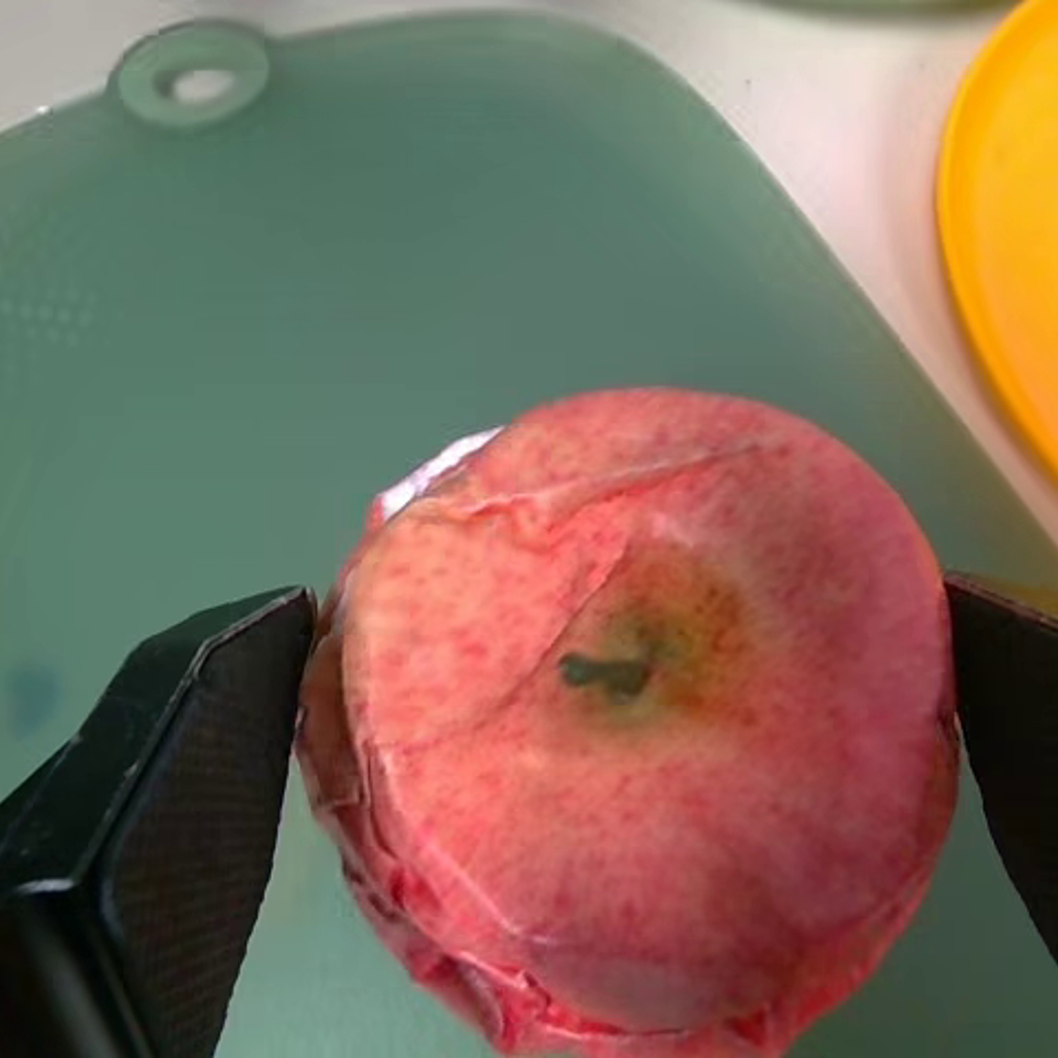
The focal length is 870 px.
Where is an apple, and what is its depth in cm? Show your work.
Position in the image: (635, 717)
Endpoints: (303, 724), (953, 724)
Size in pixels = 953 - 303 = 650 px
Physical size ~ 6.2 cm
Depth = focal length * physical size / size in pixels = 870 * 6.2 / 650 = 8.3 cm
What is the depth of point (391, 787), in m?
0.075
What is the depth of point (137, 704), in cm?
6.8
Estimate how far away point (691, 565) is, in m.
0.087
